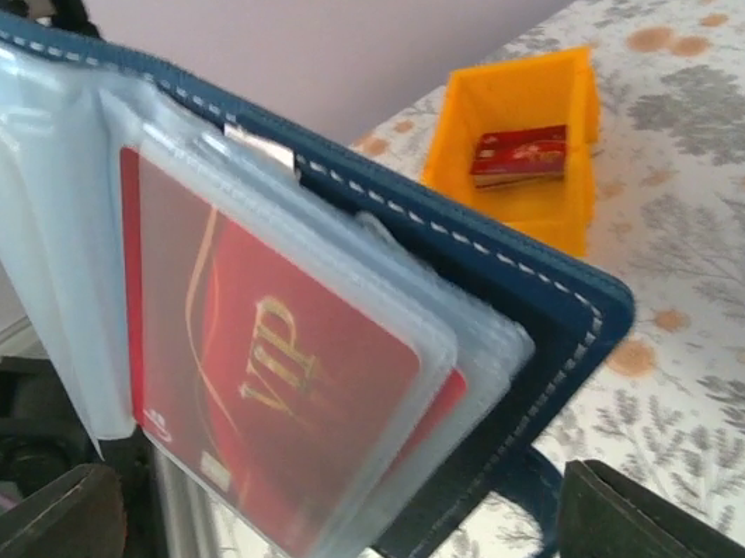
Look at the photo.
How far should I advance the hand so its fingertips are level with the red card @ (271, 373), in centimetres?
About 1 centimetre.
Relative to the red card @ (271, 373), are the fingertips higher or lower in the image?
The fingertips are lower in the image.
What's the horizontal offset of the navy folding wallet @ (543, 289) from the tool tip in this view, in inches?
Just about 1 inch to the right.
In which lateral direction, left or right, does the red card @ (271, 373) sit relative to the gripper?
Left, I think.
